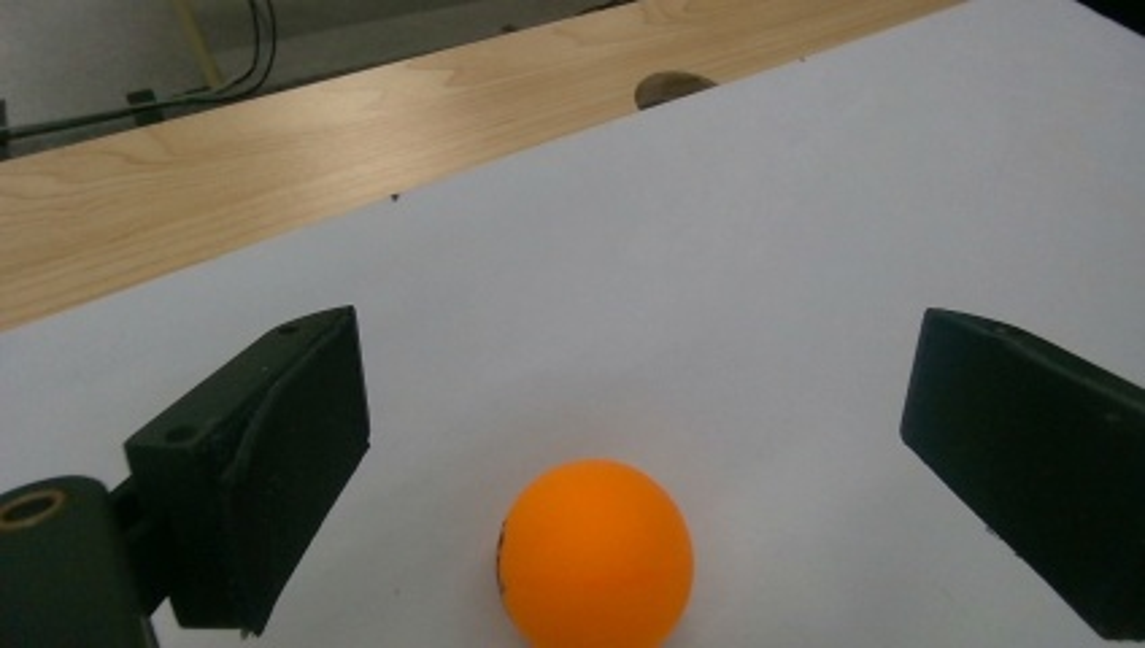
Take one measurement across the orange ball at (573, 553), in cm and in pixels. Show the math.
Actual size ≈ 3.8 cm
Edges: (498, 553), (689, 553)
Apparent size = 689 − 498 = 191 px
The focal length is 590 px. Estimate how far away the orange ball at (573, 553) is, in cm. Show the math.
Distance = focal length × actual size / apparent size = 590 × 3.8 / 191 = 11.7 cm
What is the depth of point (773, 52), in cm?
31.2
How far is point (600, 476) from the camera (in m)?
0.12
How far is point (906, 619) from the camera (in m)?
0.14
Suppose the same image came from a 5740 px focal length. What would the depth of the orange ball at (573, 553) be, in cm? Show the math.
Distance = focal length × actual size / apparent size = 5740 × 3.8 / 191 = 114.2 cm
